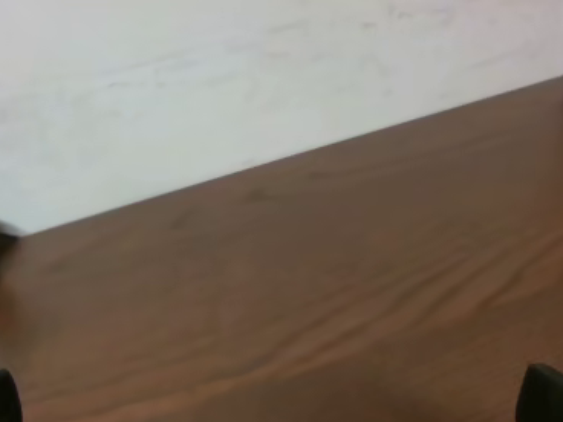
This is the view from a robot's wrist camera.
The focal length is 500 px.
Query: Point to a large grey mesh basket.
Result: Large grey mesh basket not visible
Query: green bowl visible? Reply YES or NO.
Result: NO
Query: Tell me the distance from the viewpoint to point (x=504, y=35). I need it in cm. Digits only.
Result: 62.0
Query: For this image, is point (x=390, y=409) less than 20 cm away from the camera? Reply YES or NO.
Result: NO
Query: Does this frame include the wall? Reply YES or NO.
Result: YES
